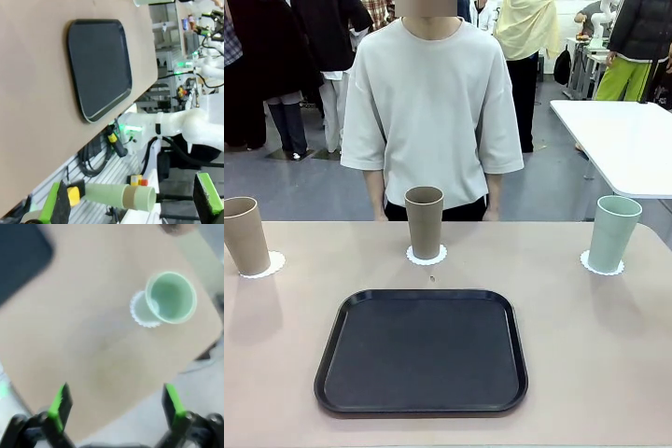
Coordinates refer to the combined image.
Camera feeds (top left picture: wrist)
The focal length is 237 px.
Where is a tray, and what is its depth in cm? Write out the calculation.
Pixel: (99, 66)
Opposite edges: (92, 19), (108, 111)
Size in the image = √((108 − 92)² + (111 − 19)²) = 93 px
True size ≈ 26.3 cm
Distance = focal length × true size / size in the image = 237 × 26.3 / 93 = 67.0 cm
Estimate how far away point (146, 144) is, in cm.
123.8
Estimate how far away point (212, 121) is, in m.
2.44
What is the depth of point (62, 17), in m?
0.51
